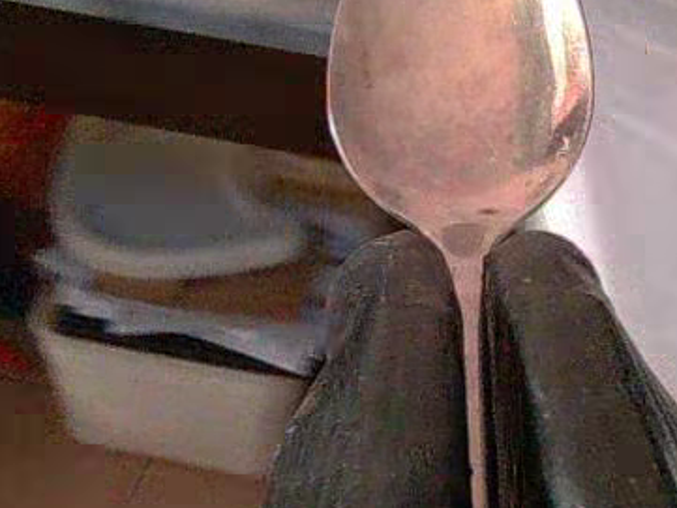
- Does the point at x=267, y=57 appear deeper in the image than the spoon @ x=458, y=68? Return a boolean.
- true
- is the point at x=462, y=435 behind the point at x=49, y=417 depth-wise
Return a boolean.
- false
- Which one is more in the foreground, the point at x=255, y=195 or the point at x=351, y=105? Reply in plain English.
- It looks like the point at x=351, y=105 is nearer.
